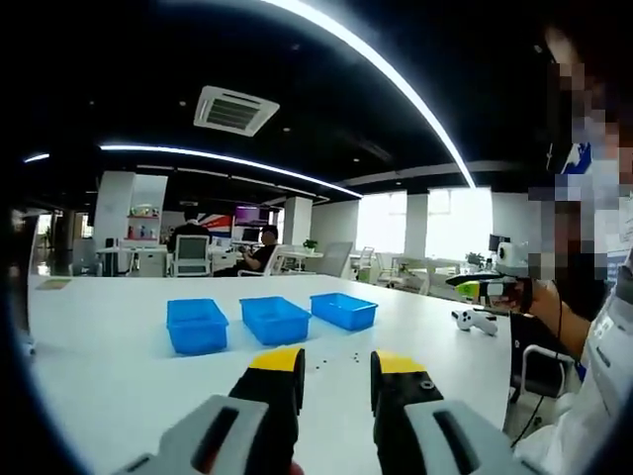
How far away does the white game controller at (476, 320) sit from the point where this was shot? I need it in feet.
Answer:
1.5
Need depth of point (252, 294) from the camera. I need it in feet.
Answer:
2.5
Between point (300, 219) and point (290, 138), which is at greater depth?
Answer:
point (300, 219)
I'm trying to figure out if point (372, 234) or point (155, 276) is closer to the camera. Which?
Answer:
point (155, 276)
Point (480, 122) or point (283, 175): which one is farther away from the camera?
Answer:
point (283, 175)
